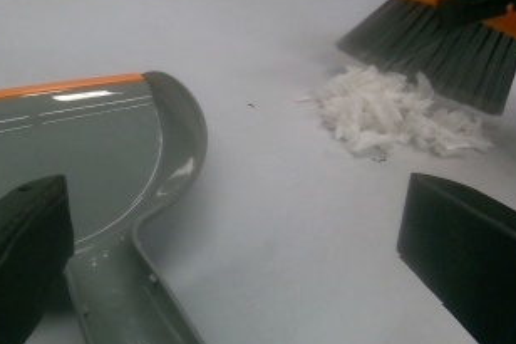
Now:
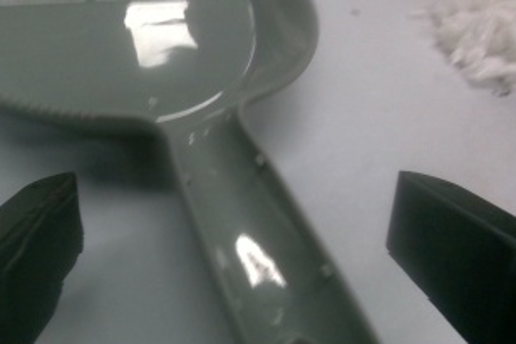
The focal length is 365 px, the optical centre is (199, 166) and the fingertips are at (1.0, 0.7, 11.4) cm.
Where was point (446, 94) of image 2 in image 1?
[334, 168]
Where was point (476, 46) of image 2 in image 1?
[351, 123]
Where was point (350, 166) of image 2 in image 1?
[256, 251]
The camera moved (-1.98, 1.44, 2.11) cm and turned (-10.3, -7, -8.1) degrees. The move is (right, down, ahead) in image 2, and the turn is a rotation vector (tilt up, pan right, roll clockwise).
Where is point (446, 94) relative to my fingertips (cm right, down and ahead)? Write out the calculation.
In image 1: (334, 168)
Lens distortion: small
With the camera's turn undone = (334, 168) rotated by (10.3, 7, 8.1) degrees = (392, 124)
Disparity in x = 392 - 446 = -54 px
Pixels from centre = 392 - 199 = 193 px
Depth = (focal length * move right - pixels from centre * move ahead) / disparity = (365 * (-1.98) - 193 * 2.11) / (-54) = (-722.7 - 407.23) / (-54) = -1129.93 / (-54) = 20.9 cm
Right of the camera: about 14.3 cm
Down from the camera: about -4.1 cm
Offset = (right, down, depth) - fingertips = (14.3, -4.1, 20.9) - (1.0, 0.7, 11.4) = (13.3, -4.8, 9.5) cm
Would closing now pinch that exact spot? no
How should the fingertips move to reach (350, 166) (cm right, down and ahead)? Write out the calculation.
In image 1: (256, 251)
Lens distortion: small
With the camera's turn undone = (256, 251) rotated by (10.3, 7, 8.1) degrees = (292, 196)
Disparity in x = 292 - 350 = -58 px
Pixels from centre = 292 - 199 = 93 px
Depth = (focal length * move right - pixels from centre * move ahead) / disparity = (365 * (-1.98) - 93 * 2.11) / (-58) = (-722.7 - 196.23) / (-58) = -918.93 / (-58) = 15.8 cm
Right of the camera = (x - centre x) * depth / focal length = (350 - 199) * 15.8 / 365 = 6.5 cm
Down from the camera = (y - centre y) * depth / focal length = (166 - 166) * 15.8 / 365 = 0.0 cm
Offset = (right, down, depth) - fingertips = (6.5, 0.0, 15.8) - (1.0, 0.7, 11.4) = (5.5, -0.7, 4.4) cm
Would closing now pinch that exact spot? no
